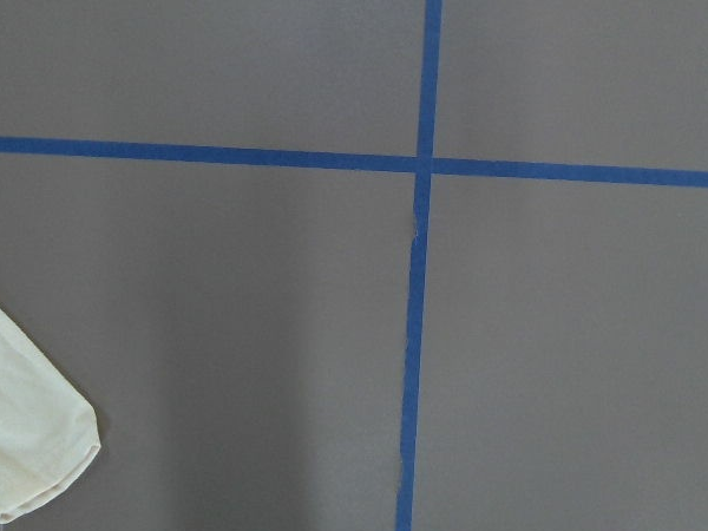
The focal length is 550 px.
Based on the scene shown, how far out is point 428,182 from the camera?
0.337m

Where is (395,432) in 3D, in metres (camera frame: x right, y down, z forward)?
(0.026, 0.105, 0.343)

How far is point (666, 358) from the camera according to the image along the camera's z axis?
33.9 centimetres

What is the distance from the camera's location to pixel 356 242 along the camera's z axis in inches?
13.35

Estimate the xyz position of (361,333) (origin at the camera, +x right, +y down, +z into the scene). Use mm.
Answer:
(5, 42, 341)

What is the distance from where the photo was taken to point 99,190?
0.340 meters

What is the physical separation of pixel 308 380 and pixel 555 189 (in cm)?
19.4

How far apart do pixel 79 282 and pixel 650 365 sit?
36.0cm

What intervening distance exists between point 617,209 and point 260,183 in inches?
8.73

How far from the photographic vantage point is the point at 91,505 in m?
0.347

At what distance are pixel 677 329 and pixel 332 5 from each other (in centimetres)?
29.4

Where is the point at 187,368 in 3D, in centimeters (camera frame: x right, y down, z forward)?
(-10.5, 6.5, 34.3)

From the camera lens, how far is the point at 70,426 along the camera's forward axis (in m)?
0.341

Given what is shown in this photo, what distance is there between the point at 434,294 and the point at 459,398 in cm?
6.7

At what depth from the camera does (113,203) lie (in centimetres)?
34.0

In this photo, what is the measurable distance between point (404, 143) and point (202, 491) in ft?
0.828

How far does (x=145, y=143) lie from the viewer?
13.33 inches

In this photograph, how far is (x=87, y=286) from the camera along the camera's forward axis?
0.342m
